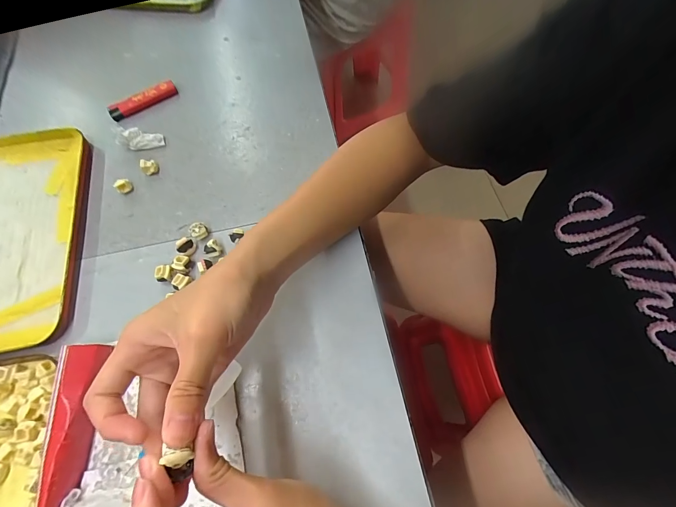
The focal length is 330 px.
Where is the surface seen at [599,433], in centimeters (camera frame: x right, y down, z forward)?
(38.1, 26.3, 48.0)

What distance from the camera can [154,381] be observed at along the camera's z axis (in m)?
0.200

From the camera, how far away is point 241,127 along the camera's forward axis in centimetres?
36.9

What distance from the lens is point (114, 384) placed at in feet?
0.610

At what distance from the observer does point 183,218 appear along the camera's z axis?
32.9 cm

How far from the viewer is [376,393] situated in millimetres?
264

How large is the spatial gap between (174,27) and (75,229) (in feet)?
1.010

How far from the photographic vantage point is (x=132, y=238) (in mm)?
322

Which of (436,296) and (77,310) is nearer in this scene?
(77,310)

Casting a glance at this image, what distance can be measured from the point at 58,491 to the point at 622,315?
67.3cm

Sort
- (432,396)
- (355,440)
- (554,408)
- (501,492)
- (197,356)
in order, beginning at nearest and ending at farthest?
(197,356), (355,440), (501,492), (554,408), (432,396)

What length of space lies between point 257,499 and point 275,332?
0.125 metres

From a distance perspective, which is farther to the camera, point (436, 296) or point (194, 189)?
point (436, 296)

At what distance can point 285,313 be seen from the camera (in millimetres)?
286

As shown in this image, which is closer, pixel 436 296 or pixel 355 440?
pixel 355 440

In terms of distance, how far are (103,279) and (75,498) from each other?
0.563ft

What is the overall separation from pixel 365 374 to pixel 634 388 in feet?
1.541

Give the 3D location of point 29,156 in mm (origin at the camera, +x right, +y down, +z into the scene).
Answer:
(-338, -106, 361)

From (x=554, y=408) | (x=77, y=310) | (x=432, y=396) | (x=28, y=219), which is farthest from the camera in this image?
(x=432, y=396)

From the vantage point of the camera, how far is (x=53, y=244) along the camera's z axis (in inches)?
12.60

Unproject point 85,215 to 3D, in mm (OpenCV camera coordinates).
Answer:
(-252, -38, 328)

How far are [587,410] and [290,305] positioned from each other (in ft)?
1.639

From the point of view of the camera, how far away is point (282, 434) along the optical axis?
0.257m
